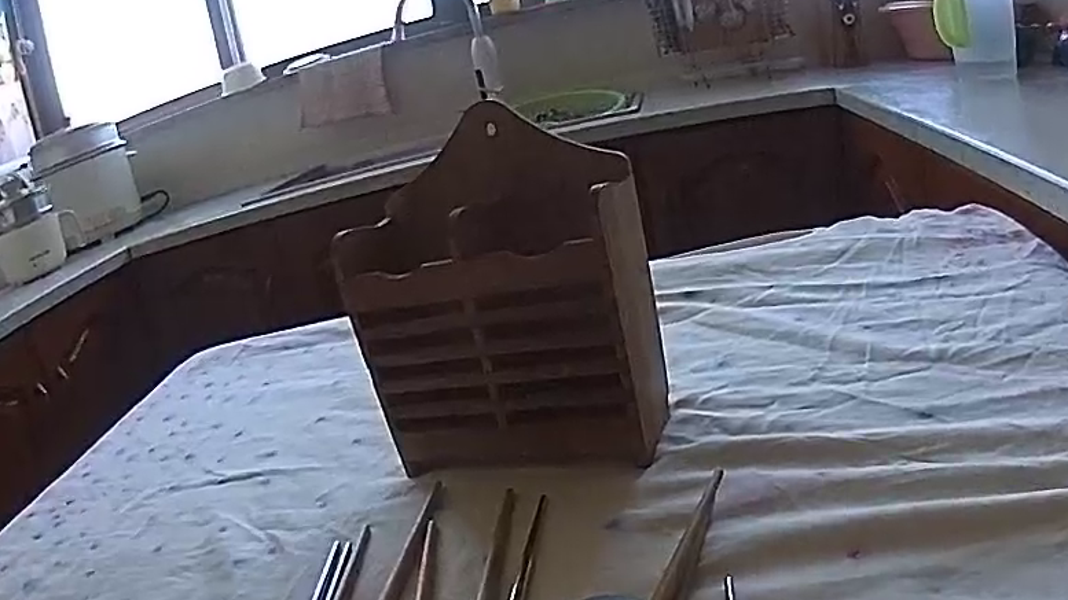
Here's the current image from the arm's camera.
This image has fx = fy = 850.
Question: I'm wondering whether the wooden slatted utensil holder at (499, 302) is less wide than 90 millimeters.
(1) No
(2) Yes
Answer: 1

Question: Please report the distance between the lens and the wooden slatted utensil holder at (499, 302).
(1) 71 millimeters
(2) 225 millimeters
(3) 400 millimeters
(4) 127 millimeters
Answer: 3

